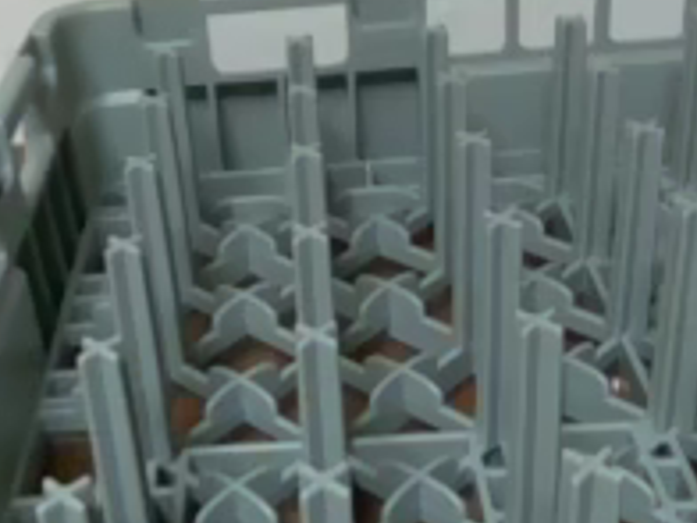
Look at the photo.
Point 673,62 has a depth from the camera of 527 mm.
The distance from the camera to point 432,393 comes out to 375 mm.
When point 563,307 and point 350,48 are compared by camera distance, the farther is point 350,48.
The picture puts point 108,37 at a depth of 491 mm.
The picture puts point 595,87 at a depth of 513 mm.
